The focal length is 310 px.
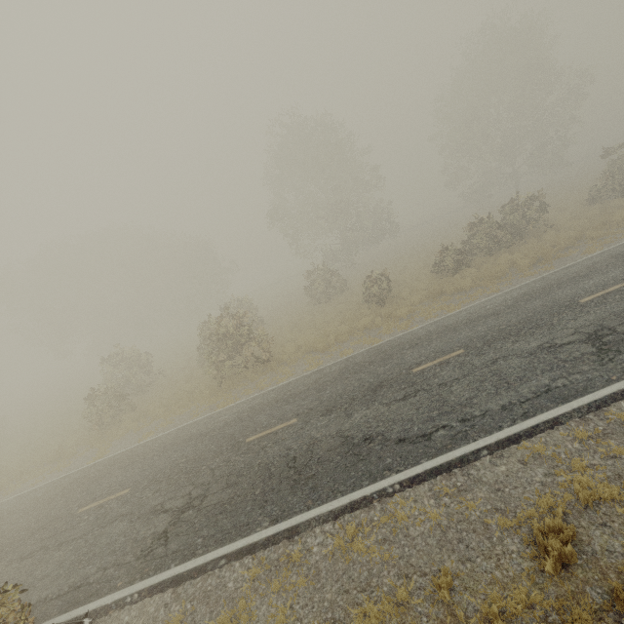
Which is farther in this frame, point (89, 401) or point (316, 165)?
point (316, 165)

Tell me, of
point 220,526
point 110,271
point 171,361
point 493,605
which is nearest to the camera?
point 493,605

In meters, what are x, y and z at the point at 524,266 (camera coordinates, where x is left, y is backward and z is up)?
(-10.46, -15.38, 2.24)

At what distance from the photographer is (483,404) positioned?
7547 mm

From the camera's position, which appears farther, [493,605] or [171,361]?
[171,361]

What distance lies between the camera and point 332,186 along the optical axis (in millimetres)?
34188

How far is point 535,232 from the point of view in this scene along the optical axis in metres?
19.6

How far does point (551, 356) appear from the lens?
8172 mm

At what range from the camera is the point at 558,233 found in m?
18.4

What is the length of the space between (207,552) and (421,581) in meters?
4.48

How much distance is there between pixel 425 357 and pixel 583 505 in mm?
5963

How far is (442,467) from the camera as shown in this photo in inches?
254

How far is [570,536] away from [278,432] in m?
7.21

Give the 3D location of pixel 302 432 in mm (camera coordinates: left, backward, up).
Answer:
(276, -9305, -3591)

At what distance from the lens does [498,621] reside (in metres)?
3.77

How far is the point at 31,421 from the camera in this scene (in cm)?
2620

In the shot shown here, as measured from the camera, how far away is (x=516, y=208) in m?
19.9

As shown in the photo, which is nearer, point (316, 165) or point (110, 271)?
point (316, 165)

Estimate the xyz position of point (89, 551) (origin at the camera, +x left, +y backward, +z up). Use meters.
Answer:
(5.77, -8.09, -6.20)

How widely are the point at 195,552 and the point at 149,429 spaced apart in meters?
9.96

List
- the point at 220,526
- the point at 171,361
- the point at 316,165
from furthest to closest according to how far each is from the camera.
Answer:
1. the point at 316,165
2. the point at 171,361
3. the point at 220,526
